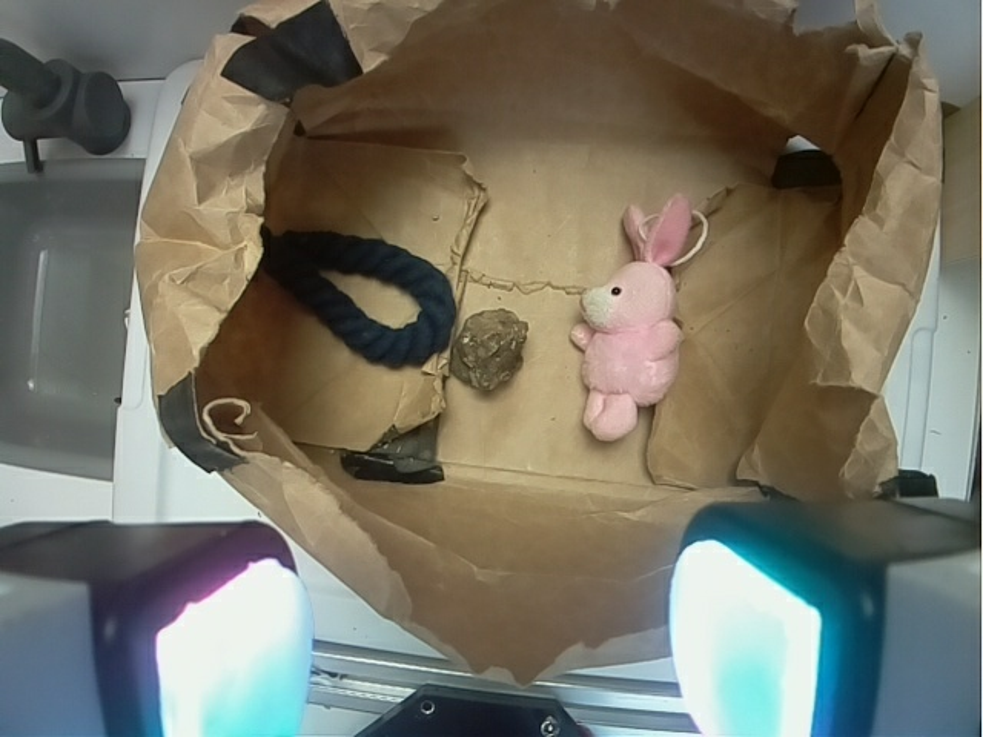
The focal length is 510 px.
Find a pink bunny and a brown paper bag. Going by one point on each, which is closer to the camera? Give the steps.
Pink bunny: pixel (630, 337), depth ≈ 21.6 cm
Brown paper bag: pixel (493, 142), depth ≈ 24.5 cm
Depths: 21.6 < 24.5
Closer to the camera: pink bunny
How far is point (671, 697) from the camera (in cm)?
23.7
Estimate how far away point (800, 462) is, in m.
0.186
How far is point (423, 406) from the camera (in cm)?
22.9
